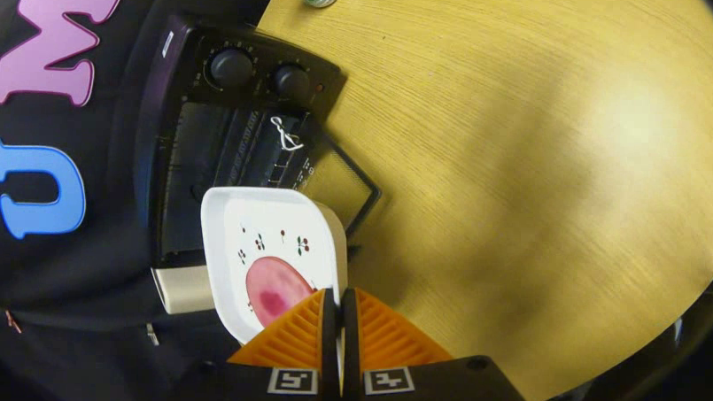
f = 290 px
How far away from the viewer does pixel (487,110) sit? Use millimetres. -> 217 millimetres
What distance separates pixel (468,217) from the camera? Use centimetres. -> 24.0 centimetres
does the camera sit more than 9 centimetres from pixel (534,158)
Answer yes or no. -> yes
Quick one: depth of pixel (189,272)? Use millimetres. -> 560 millimetres
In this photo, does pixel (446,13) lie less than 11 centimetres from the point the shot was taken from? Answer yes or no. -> no
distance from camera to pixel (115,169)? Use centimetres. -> 58.4 centimetres
